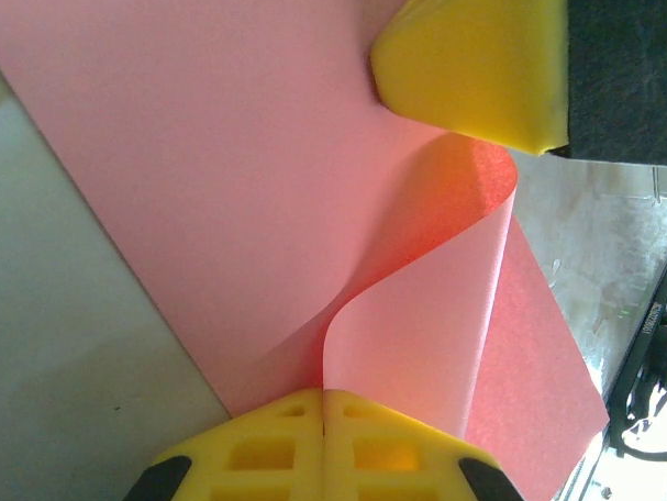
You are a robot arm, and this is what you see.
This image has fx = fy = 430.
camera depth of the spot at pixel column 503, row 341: 16.0cm
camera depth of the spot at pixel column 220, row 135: 7.2cm
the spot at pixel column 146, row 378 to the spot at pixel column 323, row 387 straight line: 4.0cm
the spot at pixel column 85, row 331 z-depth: 6.1cm
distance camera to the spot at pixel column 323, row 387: 9.5cm
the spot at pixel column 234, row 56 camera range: 7.2cm
